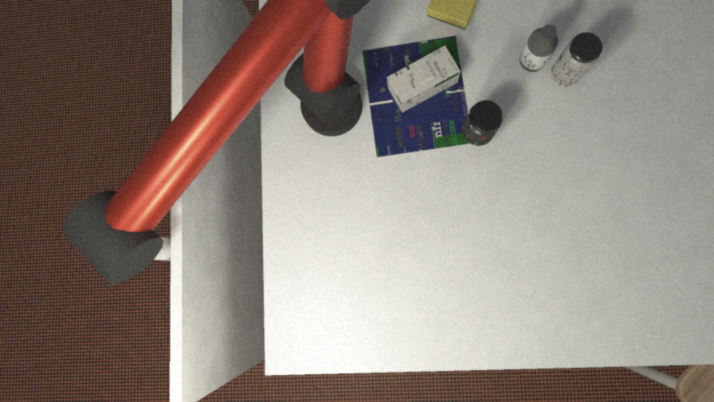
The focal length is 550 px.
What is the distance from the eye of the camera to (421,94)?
1177 millimetres

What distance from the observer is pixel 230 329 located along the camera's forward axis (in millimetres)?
1216

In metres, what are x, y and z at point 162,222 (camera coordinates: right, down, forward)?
(-0.694, 0.075, 1.952)

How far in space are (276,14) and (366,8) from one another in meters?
0.552

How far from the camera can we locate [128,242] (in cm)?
84.4

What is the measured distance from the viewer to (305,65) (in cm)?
100.3

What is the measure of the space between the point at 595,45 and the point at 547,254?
0.431 m

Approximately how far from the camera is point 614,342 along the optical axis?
3.707ft

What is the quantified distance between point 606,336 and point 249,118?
39.21 inches

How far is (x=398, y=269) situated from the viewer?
1.189 meters

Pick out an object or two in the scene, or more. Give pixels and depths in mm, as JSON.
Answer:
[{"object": "jar", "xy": [482, 123], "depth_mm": 1089}, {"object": "bottle", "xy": [539, 48], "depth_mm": 1110}, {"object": "box", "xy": [423, 79], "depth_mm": 1161}]

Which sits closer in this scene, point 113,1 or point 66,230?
point 66,230

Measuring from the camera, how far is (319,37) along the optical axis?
890mm

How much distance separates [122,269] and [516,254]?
2.542ft

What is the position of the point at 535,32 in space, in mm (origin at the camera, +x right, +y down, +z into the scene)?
(364, -343, 1113)

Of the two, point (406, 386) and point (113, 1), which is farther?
point (113, 1)

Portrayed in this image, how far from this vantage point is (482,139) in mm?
1140

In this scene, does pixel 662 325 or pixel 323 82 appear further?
pixel 662 325
